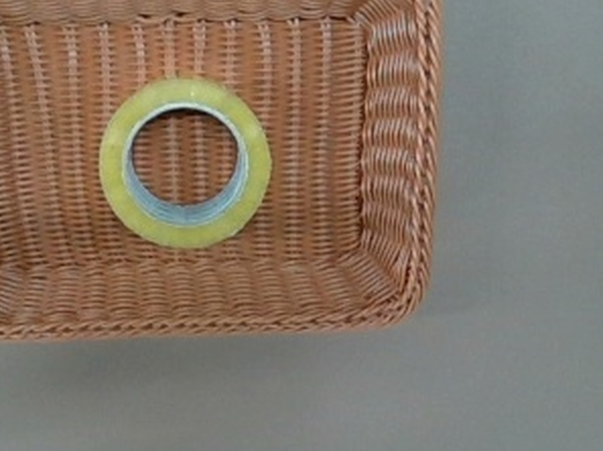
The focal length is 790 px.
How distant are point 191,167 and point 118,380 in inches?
6.97

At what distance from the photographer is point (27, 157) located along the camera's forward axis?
53.9cm

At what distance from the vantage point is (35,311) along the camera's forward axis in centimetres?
52.3

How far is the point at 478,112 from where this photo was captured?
1.942 feet

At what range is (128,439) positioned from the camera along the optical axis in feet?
1.999

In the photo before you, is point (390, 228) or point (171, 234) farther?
point (390, 228)

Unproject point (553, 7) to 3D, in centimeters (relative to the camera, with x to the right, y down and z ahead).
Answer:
(17.5, -15.2, 58.2)

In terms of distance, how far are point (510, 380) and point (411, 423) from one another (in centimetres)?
8.7

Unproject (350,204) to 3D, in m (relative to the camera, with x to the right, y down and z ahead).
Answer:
(0.034, -0.015, 0.586)

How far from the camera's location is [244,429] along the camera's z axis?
2.044 ft

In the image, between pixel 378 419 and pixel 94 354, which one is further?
pixel 378 419

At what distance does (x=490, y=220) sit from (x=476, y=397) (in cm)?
14.7

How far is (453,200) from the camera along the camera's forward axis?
605mm

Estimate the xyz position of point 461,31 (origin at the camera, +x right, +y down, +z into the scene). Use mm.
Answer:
(111, -135, 575)

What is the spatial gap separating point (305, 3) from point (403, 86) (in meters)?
0.084

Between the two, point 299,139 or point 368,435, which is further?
point 368,435

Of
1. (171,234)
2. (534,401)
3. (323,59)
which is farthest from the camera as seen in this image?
(534,401)

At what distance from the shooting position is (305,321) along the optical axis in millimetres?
540

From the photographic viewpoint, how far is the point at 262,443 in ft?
2.062

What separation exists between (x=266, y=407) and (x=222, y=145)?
212 mm

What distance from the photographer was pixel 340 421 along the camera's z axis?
0.635 m

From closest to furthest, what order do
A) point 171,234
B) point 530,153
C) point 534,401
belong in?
point 171,234
point 530,153
point 534,401

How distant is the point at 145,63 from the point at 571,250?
35.2 centimetres
